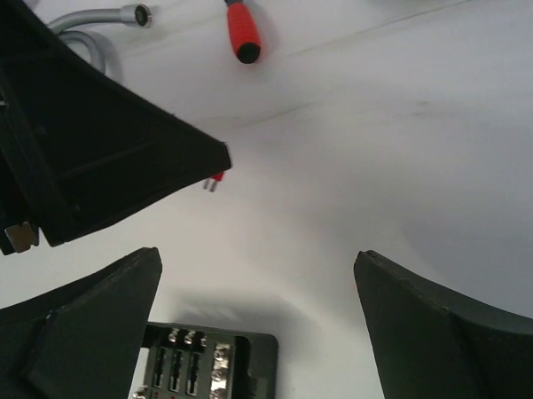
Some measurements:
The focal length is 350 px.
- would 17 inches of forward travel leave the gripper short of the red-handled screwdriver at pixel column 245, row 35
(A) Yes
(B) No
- (B) No
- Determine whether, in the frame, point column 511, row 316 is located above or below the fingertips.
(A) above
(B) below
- (B) below
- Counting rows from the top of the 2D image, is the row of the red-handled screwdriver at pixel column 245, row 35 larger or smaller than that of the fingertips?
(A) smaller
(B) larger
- (A) smaller
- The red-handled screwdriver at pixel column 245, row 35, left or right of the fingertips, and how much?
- 0.4 inches to the left.
